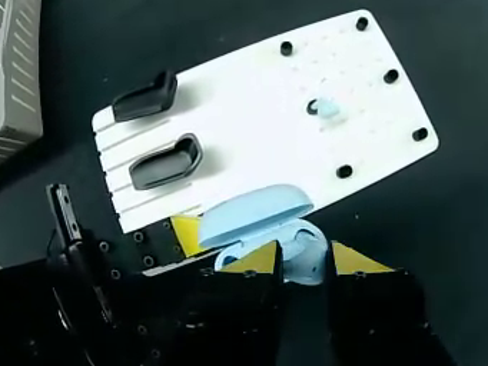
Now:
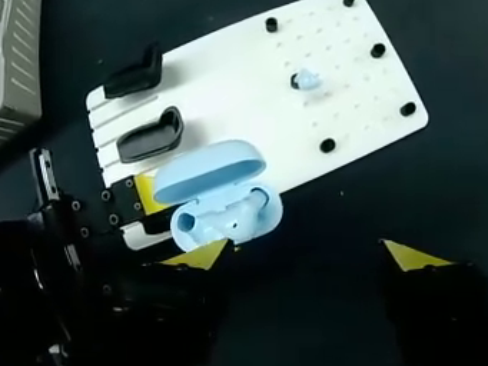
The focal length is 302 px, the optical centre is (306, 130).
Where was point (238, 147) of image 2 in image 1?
[286, 192]
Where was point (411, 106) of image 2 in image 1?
[423, 131]
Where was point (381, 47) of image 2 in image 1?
[394, 73]
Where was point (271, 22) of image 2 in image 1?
[286, 45]
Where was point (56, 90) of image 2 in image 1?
[58, 107]
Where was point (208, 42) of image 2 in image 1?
[220, 64]
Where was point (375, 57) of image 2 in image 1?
[388, 83]
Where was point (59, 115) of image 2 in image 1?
[62, 133]
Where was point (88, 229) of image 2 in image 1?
[119, 271]
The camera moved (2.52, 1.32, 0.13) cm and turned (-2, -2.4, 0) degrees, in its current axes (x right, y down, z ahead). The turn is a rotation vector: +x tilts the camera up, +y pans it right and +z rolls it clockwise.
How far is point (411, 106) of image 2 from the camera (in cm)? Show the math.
Match in image 1: (423, 131)
Lens distortion: too large to triangulate
Depth by eye ≈ 25.7 cm
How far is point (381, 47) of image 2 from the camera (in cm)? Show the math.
Match in image 1: (394, 73)
Lens distortion: small
With the camera's turn undone = (394, 73) rotated by (2, 2.4, 0) degrees = (409, 61)
Shift in x = 409 - 381 = 28 px
Pixels from centre = 409 - 306 = 103 px
Depth = (focal length · move right - pixels from centre · move ahead) / shift = (302 · 2.52 - 103 · 0.13) / 28 = (761.04 - 13.39) / 28 = 747.65 / 28 = 26.7 cm
